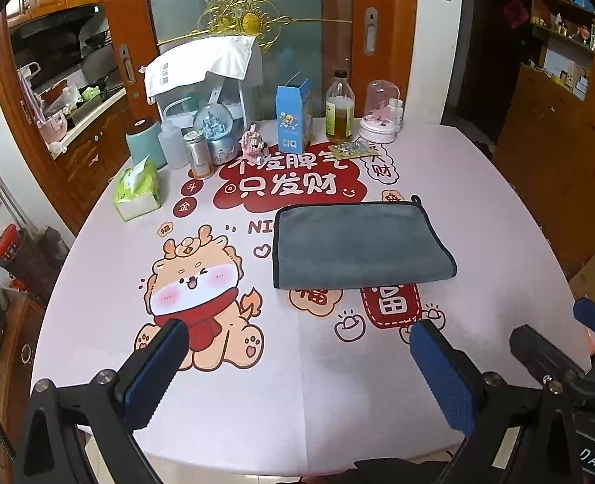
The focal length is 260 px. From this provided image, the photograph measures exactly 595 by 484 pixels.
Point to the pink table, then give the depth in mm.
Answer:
(490, 212), 497 mm

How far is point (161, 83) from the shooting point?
1.722ft

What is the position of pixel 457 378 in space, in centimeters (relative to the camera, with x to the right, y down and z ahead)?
(5.3, 4.5, 6.7)

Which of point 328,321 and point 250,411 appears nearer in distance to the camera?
point 250,411

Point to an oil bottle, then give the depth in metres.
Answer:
[338,108], 0.592 metres

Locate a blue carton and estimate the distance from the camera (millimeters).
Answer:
(293, 114), 557 millimeters

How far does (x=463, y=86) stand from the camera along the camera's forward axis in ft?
7.983

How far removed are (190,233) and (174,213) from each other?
0.084 metres

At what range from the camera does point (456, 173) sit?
59.3 cm

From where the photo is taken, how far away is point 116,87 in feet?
4.834

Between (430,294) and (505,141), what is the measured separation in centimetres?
222.8

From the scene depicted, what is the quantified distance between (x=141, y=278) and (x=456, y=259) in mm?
575

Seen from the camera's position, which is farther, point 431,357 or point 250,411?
point 250,411

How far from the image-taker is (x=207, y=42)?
50.3cm

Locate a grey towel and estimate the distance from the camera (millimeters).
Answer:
[358, 245], 437 millimeters

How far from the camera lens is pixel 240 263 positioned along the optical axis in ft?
1.422

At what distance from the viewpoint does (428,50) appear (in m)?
0.596

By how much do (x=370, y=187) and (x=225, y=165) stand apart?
0.355m

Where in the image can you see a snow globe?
(216,133)

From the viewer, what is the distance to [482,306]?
1.168 feet

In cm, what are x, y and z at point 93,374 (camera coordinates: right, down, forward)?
(-33.6, 21.6, 29.5)

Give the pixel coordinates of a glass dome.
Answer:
(379, 111)

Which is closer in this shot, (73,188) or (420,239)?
(420,239)
